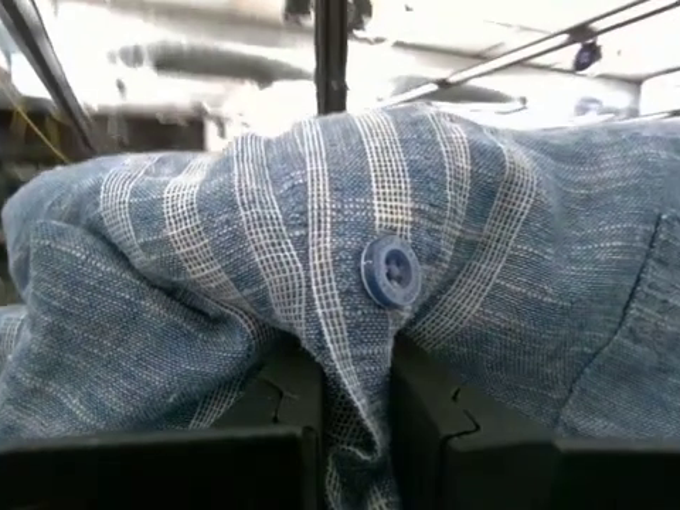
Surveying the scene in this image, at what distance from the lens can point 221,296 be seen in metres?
0.09

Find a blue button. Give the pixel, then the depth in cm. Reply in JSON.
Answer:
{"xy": [388, 269], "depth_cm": 8.2}

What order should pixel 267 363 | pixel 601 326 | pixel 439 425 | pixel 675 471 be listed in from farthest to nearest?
1. pixel 601 326
2. pixel 267 363
3. pixel 439 425
4. pixel 675 471

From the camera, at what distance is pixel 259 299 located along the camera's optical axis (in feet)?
0.27

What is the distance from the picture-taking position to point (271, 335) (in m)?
0.09

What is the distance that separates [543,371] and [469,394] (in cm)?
4.6

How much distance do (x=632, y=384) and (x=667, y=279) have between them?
0.090 feet

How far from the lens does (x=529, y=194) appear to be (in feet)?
0.33

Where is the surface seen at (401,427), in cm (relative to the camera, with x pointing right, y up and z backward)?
(1.0, -2.8, -7.5)

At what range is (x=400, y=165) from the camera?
87 mm

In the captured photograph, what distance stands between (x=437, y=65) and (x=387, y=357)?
4.28 meters

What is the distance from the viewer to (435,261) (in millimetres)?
90

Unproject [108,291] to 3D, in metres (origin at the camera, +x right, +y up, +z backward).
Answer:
(-0.046, -0.007, -0.088)

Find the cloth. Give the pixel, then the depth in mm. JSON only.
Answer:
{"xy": [353, 404], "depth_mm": 78}

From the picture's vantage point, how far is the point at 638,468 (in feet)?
0.12

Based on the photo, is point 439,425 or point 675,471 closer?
point 675,471

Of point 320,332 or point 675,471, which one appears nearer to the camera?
point 675,471

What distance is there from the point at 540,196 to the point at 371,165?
4.0 centimetres

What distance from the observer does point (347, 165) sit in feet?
0.28
